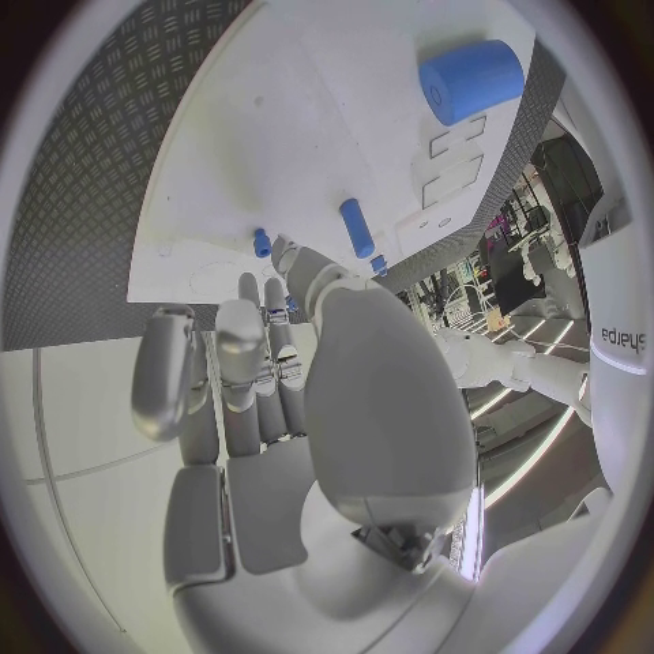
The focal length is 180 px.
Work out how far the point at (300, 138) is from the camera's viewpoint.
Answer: 8.7 cm
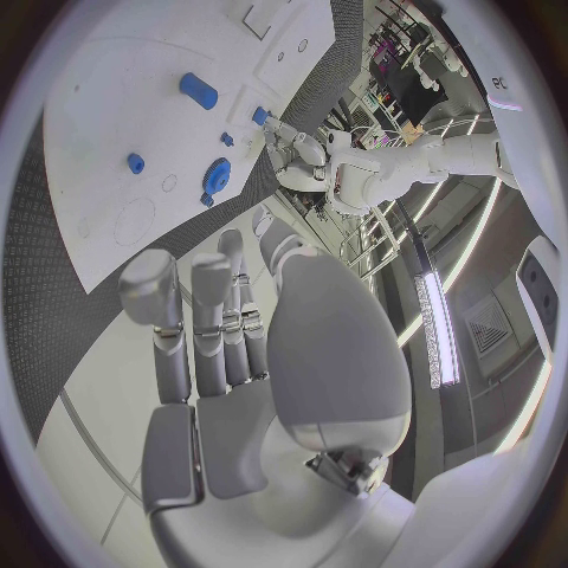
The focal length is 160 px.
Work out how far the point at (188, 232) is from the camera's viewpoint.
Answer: 32.1 cm
